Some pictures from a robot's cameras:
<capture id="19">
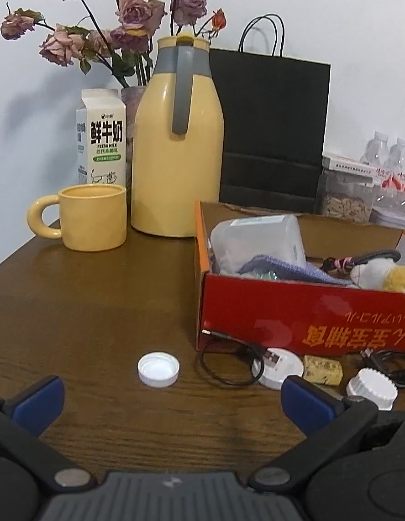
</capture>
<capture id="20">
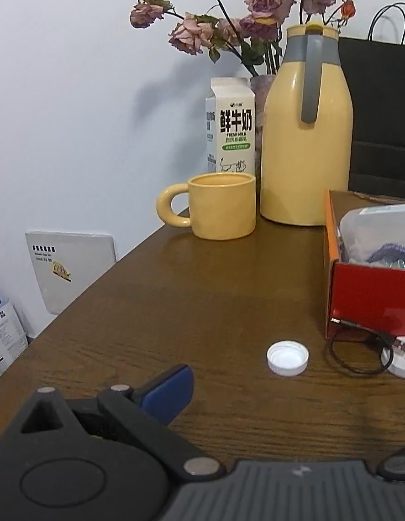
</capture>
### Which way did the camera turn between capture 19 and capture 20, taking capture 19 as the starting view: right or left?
Left

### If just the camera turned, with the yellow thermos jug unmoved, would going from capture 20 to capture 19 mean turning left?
No

